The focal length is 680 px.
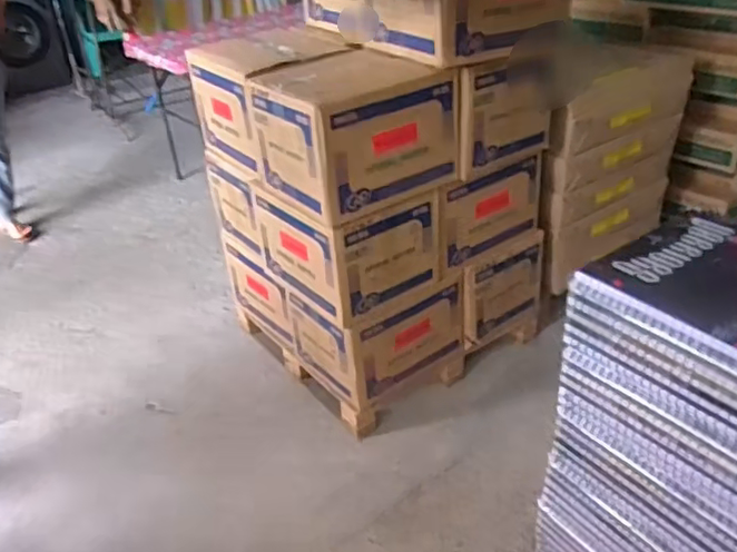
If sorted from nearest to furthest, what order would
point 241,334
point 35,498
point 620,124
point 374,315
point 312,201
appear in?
point 312,201
point 374,315
point 35,498
point 620,124
point 241,334

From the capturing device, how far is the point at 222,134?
2.141 m

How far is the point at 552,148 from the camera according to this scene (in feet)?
6.953

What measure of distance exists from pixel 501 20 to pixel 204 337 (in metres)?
1.636

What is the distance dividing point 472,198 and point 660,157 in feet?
3.513

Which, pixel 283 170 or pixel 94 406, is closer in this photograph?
pixel 283 170

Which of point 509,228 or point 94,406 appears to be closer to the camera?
point 509,228

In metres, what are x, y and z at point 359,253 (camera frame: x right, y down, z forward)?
(-0.025, -0.059, 1.750)

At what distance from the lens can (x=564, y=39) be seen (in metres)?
1.856

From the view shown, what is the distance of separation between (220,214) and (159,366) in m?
0.655

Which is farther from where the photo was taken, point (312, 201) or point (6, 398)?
point (6, 398)

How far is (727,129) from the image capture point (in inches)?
100.64

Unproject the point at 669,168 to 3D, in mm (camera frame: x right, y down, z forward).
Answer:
(1185, -423, 2659)

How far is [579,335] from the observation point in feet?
1.570

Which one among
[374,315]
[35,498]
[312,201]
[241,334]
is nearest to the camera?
[312,201]

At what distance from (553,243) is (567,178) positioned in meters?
0.228

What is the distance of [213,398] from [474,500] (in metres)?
0.910

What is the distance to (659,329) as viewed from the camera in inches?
16.64

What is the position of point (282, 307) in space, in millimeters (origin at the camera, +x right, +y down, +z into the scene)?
(-282, 104, 2211)

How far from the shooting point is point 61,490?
6.841 ft

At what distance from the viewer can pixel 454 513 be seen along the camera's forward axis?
1.925 metres

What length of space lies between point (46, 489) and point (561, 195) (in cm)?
189.8

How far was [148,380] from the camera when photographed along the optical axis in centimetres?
249.4
